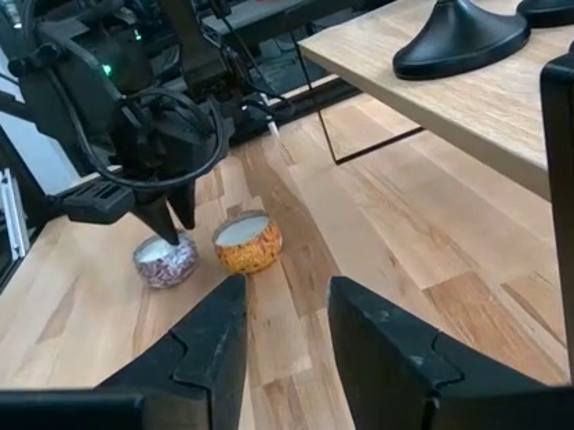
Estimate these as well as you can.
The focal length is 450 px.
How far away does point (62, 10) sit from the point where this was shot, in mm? 315
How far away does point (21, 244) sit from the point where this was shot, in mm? 657
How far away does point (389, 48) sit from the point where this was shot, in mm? 326
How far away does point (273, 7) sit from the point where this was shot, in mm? 1086
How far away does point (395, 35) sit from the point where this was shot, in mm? 354
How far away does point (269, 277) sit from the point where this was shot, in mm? 396
